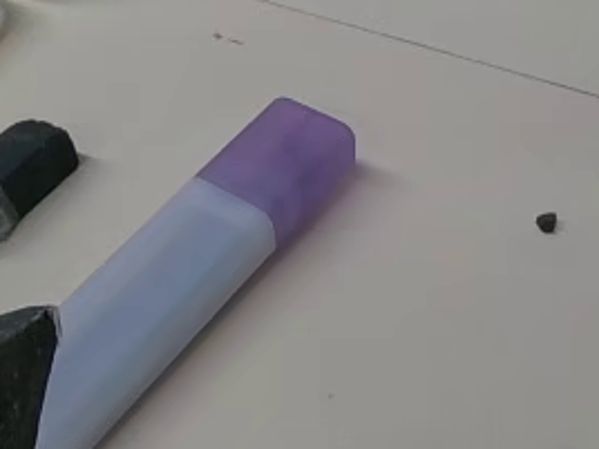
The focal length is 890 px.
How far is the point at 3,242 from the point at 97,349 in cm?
5.1

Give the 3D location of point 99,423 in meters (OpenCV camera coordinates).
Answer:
(-0.040, 0.040, 0.176)

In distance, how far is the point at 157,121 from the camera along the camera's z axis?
24.6cm

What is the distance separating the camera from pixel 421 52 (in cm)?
26.6

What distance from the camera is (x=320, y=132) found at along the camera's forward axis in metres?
0.218

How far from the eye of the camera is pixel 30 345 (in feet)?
0.304

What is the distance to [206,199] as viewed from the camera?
0.671 feet

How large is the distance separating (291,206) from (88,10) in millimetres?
124

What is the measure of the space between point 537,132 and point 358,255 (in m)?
0.067

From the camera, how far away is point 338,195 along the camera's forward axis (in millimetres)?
224

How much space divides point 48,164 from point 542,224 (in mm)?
124

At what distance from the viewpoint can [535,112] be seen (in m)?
0.246

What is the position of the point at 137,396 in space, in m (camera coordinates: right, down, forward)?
(-0.034, 0.036, 0.183)

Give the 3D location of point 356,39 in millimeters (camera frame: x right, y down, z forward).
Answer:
(18, -57, 271)

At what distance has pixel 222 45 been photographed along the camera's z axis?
271 mm

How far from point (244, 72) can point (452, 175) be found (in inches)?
2.83

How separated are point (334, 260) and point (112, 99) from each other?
89mm

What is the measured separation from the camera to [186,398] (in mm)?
184
